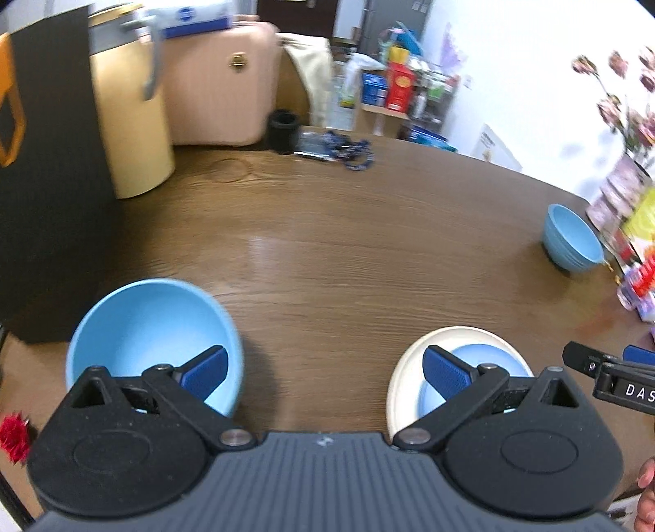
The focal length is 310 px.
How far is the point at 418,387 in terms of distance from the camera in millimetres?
302

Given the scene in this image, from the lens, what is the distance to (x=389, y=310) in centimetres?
37.3

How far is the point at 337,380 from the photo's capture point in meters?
0.310

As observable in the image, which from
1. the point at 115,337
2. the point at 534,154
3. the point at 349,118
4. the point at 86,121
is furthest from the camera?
the point at 349,118

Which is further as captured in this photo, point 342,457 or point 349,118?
point 349,118

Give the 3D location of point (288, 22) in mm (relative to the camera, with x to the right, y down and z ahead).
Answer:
(-591, -3813, 3469)

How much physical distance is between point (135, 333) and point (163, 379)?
8.81 inches

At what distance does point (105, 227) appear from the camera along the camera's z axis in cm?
37.0

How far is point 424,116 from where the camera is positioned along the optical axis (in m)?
1.985

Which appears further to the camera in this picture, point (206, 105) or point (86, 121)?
point (206, 105)

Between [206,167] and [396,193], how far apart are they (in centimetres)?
34.9

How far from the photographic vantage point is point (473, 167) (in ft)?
2.156

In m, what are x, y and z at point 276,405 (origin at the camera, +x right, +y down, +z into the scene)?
(-0.050, 0.133, 0.284)

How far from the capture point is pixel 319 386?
0.995 feet

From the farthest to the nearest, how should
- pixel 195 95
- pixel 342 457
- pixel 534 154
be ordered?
pixel 534 154, pixel 195 95, pixel 342 457

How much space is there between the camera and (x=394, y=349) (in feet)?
1.118

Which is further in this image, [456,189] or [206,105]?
[456,189]

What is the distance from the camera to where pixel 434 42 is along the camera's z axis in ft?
6.610

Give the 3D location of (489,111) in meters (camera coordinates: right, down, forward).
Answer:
(0.916, -0.912, 1.376)

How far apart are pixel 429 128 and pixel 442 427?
239.5 centimetres

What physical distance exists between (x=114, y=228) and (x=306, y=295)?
0.325 metres

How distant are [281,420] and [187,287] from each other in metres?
0.155

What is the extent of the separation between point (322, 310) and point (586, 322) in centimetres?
48.9
